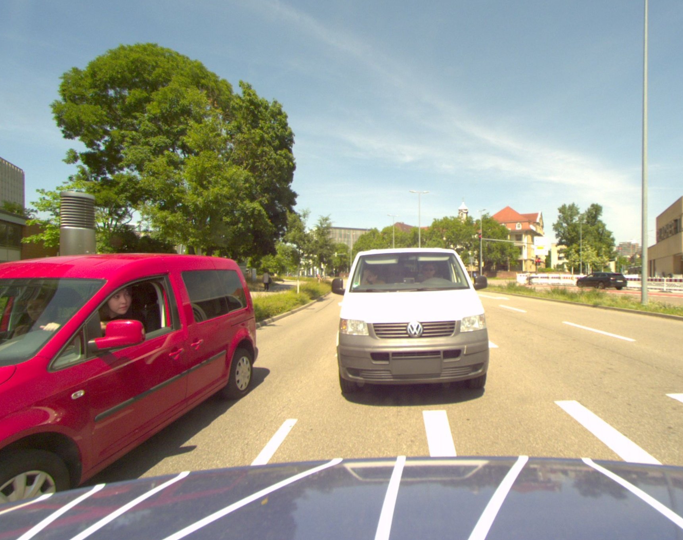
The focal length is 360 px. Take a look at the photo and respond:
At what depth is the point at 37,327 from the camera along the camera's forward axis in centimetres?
376

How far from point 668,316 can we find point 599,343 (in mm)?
4500

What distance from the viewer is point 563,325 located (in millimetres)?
9678

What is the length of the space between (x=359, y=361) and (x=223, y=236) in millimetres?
7437

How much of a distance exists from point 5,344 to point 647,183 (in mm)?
16511

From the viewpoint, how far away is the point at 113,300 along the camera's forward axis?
3186mm

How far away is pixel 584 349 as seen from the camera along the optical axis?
6.69 metres

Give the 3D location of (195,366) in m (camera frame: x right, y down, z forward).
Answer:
(-1.41, 0.97, 3.88)

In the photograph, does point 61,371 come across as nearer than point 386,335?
Yes

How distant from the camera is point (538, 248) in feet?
140

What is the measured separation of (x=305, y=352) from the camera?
321 inches

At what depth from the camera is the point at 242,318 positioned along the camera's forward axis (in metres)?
5.14

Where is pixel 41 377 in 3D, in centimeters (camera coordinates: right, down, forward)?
(-177, 65, 251)

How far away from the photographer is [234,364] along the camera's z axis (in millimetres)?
4773

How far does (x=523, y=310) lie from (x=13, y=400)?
14649 millimetres

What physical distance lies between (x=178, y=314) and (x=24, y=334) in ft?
3.79

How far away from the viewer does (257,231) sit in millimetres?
34162

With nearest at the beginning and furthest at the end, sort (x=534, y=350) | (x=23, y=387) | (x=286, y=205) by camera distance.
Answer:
(x=23, y=387)
(x=534, y=350)
(x=286, y=205)

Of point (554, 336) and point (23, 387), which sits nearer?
point (23, 387)

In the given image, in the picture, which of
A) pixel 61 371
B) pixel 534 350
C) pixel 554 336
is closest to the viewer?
pixel 61 371

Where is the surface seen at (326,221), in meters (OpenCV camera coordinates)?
(-1.11, -4.36, 33.36)

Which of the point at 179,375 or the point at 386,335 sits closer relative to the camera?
the point at 179,375

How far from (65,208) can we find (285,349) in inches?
429
